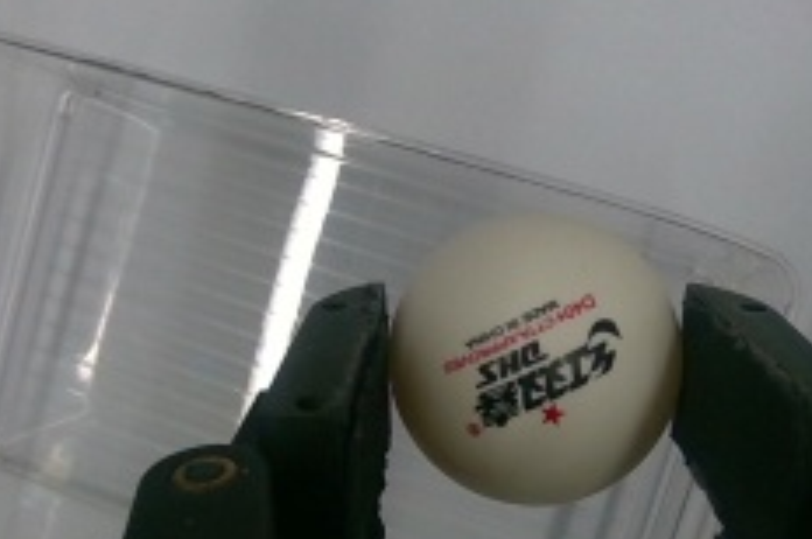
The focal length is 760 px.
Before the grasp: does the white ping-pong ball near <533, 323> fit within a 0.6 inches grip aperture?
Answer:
No.
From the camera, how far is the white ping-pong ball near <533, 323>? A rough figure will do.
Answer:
3 inches.
